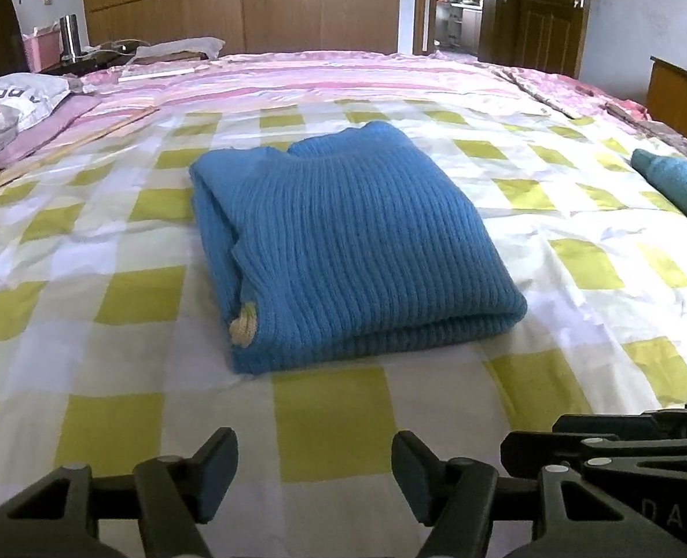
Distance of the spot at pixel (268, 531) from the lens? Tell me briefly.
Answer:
Maybe 15.3cm.
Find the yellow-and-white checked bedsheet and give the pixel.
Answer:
(107, 296)
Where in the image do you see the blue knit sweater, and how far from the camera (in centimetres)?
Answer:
(345, 250), 23.2cm
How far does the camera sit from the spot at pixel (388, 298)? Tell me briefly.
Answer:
Somewhere near 21.7cm.
